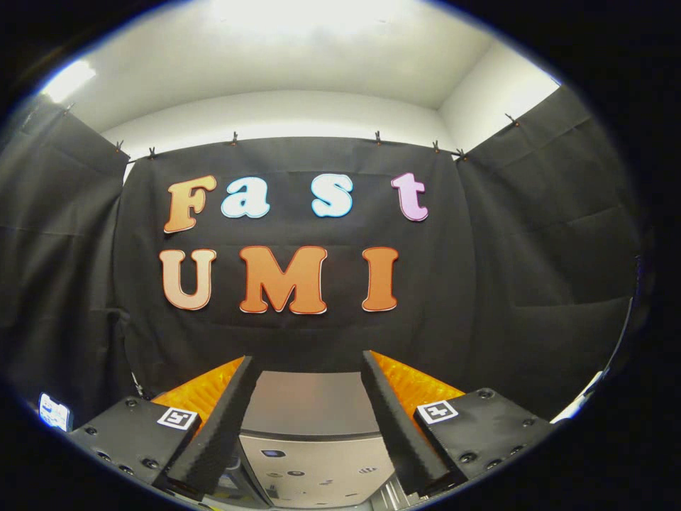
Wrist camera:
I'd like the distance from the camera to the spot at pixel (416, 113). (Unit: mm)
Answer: 1633 mm
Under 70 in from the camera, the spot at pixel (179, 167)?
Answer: yep
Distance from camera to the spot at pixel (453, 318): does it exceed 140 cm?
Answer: nope
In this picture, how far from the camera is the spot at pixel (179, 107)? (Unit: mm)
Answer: 1308 mm
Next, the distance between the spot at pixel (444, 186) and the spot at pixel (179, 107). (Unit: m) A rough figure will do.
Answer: 2.44 m
